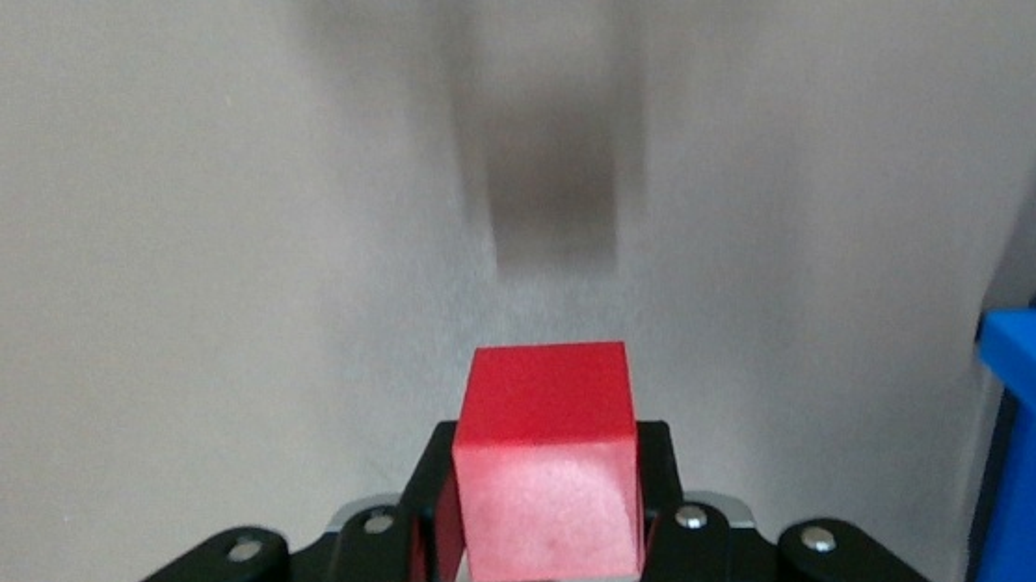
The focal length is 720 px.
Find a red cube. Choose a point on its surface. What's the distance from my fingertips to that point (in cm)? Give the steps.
Where the fingertips would meet: at (552, 458), depth ≈ 16.4 cm
Red cube: at (547, 456), depth ≈ 13.4 cm
Ahead = object depth − fingertip depth = 13.4 − 16.4 = -3.0 cm
Right of the fingertips ≈ 0.1 cm
Down from the fingertips ≈ -1.1 cm
Straight-line distance = √(ahead² + right² + down²) = √((-3.0)² + 0.1² + (-1.1)²) = 3.2 cm
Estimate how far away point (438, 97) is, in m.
0.190
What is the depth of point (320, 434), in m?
0.225
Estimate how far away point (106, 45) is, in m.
0.178
